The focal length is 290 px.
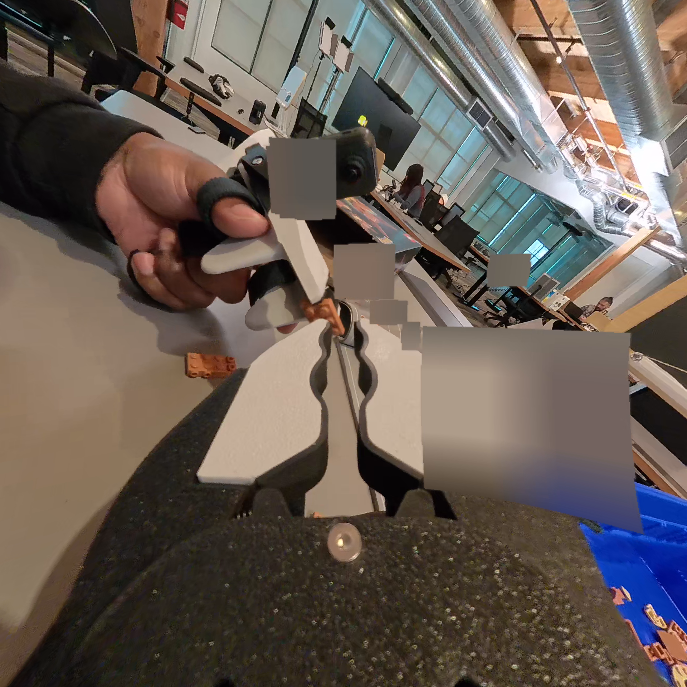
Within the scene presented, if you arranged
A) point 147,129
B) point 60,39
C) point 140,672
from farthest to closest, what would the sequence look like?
point 60,39 → point 147,129 → point 140,672

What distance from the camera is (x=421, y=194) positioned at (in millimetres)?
3523

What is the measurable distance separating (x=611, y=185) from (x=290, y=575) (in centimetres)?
694.1

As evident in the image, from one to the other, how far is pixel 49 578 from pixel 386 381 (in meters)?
0.141

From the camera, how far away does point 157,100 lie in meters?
1.467

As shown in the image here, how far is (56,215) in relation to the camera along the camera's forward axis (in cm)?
22.6

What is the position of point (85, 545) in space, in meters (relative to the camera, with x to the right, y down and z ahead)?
(-0.103, 0.080, 0.115)

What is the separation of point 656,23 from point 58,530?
485.6 cm

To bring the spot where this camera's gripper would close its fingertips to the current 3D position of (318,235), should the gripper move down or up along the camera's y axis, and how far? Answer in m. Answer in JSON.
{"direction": "up", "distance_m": 0.186}

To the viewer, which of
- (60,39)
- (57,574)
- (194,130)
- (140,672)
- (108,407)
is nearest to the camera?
(140,672)

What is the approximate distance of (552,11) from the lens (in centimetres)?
323.8

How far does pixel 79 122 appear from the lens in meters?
0.193

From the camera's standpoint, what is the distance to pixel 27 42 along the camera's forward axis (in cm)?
235.1

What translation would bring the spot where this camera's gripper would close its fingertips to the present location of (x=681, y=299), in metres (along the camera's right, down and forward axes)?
(0.491, -0.055, 0.274)

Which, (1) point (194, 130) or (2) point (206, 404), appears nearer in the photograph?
(2) point (206, 404)

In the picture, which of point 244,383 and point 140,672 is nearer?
point 140,672

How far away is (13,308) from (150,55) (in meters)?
2.929

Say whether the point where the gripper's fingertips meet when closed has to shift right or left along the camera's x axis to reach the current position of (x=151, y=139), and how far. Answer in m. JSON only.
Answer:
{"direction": "left", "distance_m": 0.130}

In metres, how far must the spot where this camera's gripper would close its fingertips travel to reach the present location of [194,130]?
0.707

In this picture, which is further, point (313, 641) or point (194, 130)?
point (194, 130)

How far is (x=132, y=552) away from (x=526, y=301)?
4.822m

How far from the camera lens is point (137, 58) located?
4.527 feet

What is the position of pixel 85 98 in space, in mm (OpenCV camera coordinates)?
(-184, -174, 205)

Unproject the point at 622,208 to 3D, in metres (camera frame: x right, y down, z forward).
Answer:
(4.713, -2.273, 4.864)

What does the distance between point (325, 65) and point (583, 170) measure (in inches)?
182.91

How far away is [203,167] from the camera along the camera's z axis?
0.582 feet

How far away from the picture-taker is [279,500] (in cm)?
5.9
